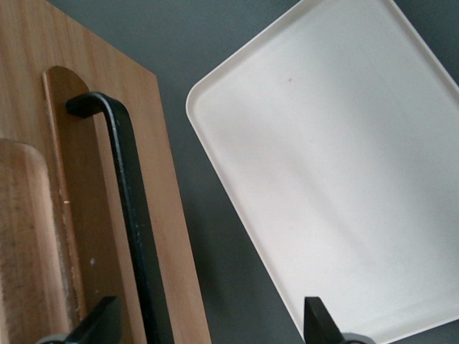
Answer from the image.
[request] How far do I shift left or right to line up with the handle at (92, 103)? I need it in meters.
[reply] Left by 0.059 m.
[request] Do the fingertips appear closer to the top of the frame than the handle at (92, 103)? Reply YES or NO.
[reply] NO.
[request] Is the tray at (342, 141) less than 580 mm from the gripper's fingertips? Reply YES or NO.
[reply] YES.
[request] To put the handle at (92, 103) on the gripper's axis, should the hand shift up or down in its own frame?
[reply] Up.
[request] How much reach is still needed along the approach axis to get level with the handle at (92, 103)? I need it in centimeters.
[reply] 1.5 cm.
